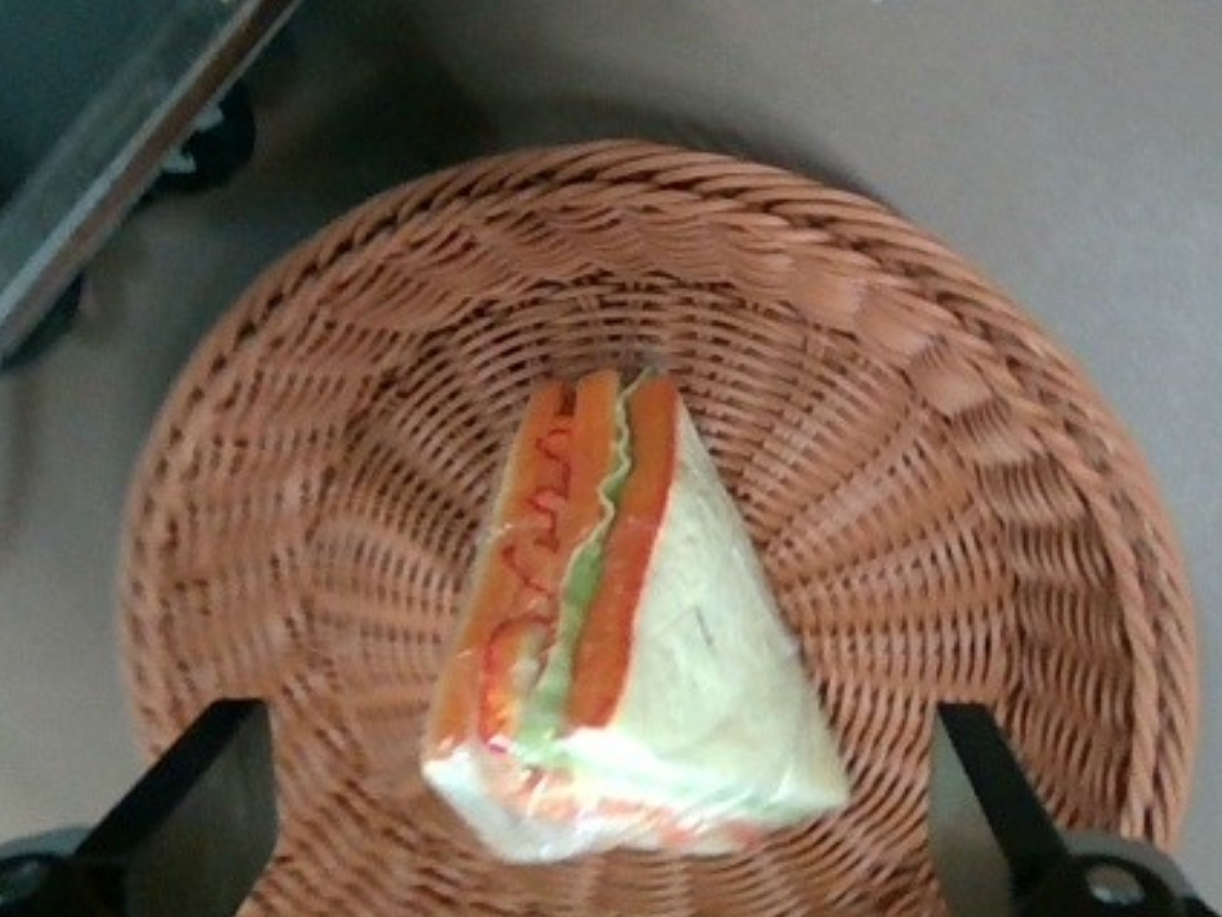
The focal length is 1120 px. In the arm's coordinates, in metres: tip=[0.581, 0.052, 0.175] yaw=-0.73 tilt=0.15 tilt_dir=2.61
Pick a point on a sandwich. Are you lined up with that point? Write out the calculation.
Sandwich: at (606, 635)
Spot straight below the gripper: (711, 478)
Error right in the picture ~ -0.015 m
Error up in the picture ~ -0.016 m
Picture right, in the arm's axes = (cos(yaw), sin(yaw)) = (cos(-0.73), sin(-0.73)) = (0.745, -0.667)
Picture up, in the arm's axes = (-sin(yaw), cos(yaw)) = (0.667, 0.745)
Move = error right * picture right + error up * picture up = -0.015 * (0.745, -0.667) + (-0.016) * (0.667, 0.745) = (-0.022, -0.002) m
New position = tip + move = (0.581, 0.052) + (-0.022, -0.002) = (0.559, 0.050) m
Distance to move = sqrt((-0.022)**2 + (-0.002)**2) = 0.022 m
Lined up (within 0.02 m)? 0.022 >= 0.02, so no
